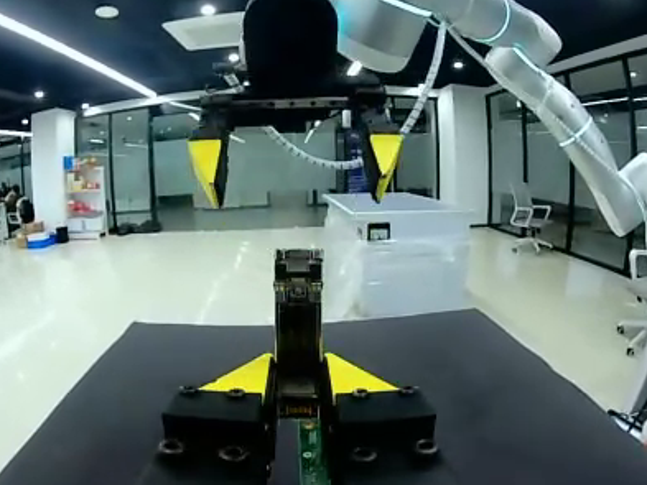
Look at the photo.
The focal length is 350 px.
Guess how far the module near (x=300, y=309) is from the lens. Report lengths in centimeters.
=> 11.8 cm.
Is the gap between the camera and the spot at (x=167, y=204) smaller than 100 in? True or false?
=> False.
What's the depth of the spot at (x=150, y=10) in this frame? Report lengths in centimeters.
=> 250.9 cm.
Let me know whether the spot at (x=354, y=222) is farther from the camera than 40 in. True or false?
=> True.
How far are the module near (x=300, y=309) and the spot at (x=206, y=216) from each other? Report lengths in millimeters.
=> 5441 mm.
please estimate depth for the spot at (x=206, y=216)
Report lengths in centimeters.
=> 522.6 cm.
